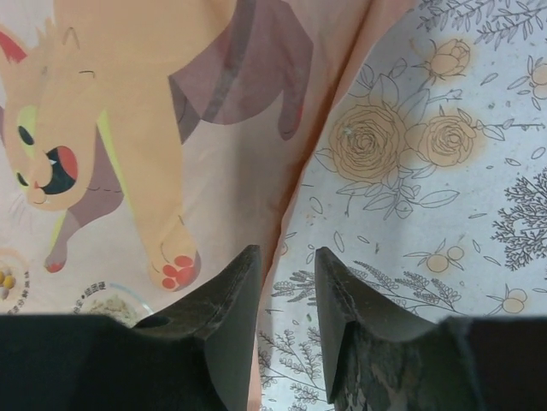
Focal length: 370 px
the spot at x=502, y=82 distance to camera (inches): 7.0
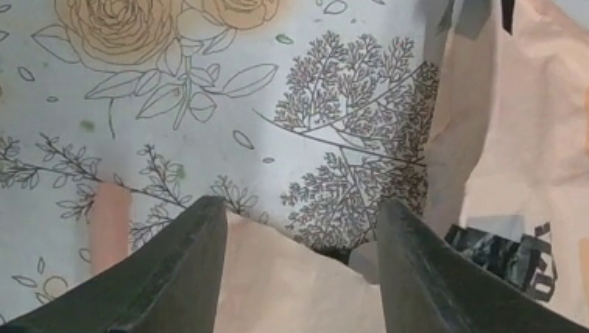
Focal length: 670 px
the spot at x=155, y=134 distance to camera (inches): 8.7
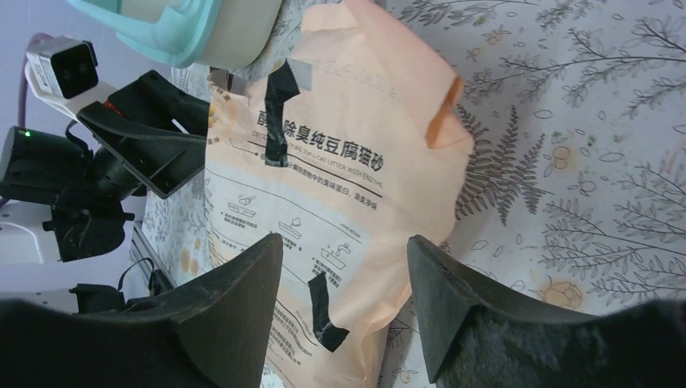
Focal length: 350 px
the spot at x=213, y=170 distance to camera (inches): 11.4
